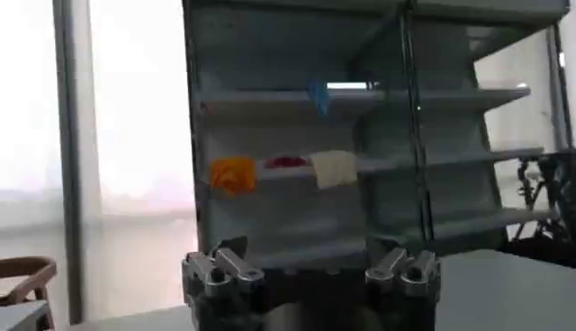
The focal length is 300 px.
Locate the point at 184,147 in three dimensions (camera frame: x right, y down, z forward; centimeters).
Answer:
(-60.0, -12.3, 171.2)

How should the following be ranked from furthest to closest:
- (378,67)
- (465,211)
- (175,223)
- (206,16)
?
(465,211) → (175,223) → (378,67) → (206,16)

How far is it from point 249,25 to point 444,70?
1268 mm

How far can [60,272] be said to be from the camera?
155.9 cm

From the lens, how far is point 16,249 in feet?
5.022

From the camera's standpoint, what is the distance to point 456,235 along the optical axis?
1493mm

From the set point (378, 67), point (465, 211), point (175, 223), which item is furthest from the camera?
point (465, 211)

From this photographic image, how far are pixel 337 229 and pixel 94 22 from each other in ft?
5.904

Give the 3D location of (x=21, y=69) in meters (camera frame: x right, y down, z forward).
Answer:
(-1.437, -0.534, 1.585)

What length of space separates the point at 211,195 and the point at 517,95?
1840 mm

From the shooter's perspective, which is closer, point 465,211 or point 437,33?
point 437,33

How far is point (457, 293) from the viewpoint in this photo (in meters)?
0.574

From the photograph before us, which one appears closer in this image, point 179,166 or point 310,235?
point 310,235

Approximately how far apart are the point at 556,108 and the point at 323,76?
143.1cm

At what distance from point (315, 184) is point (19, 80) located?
1688 millimetres

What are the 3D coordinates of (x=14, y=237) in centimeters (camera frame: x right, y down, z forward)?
(-142.3, 35.2, 153.2)

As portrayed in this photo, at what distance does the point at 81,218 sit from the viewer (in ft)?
5.232

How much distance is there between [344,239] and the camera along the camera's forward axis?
140.6 cm

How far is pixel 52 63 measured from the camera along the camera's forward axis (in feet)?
5.316

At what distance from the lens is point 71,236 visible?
156.3 centimetres

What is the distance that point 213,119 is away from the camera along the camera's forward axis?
1533mm

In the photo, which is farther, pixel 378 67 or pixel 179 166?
pixel 179 166

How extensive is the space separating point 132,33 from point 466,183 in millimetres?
2233
